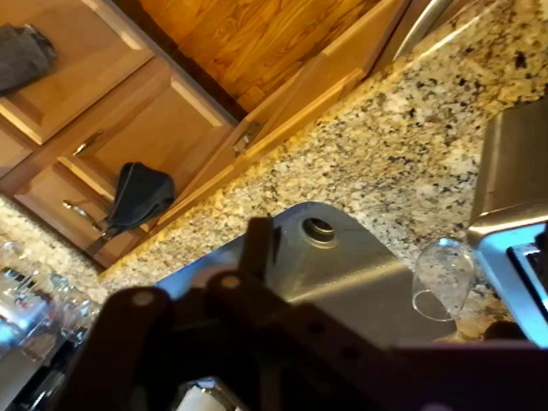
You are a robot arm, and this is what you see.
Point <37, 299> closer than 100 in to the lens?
yes
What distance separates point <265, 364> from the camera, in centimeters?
9.8 cm
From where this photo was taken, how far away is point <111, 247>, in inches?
57.9 in
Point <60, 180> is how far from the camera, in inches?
57.7 in
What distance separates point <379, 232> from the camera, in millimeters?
782 mm
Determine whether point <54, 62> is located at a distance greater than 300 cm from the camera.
no
